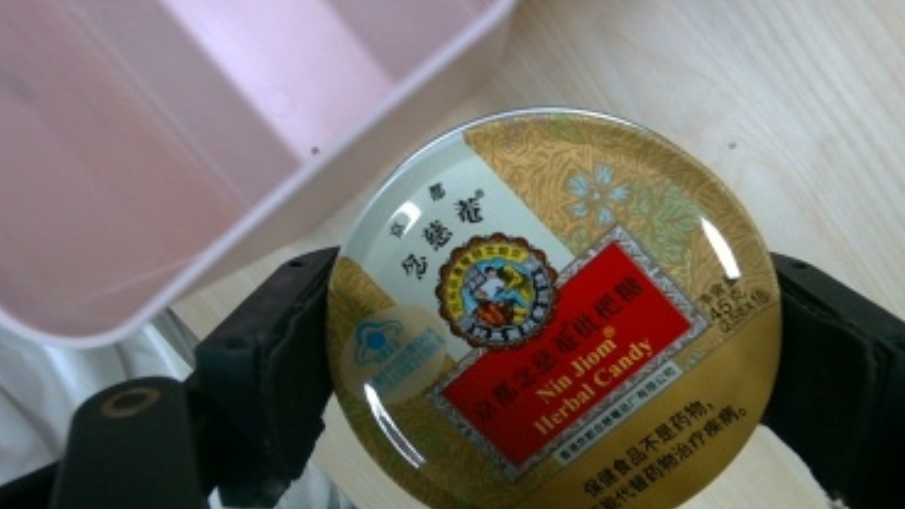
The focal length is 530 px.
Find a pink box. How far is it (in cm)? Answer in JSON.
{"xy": [204, 81], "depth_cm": 23.7}
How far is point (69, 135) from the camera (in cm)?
23.9
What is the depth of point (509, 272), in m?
0.072
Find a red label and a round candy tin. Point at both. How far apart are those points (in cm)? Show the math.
Red label: at (529, 387), depth ≈ 7.4 cm
Round candy tin: at (554, 292), depth ≈ 7.2 cm
Difference in the image plane ≈ 1.4 cm
Depth difference = 7.4 − 7.2 = 0.2 cm
Total distance = √(difference in the image plane² + depth difference²) = √(1.4² + 0.2²) = 1.4 cm
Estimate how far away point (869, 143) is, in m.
0.241
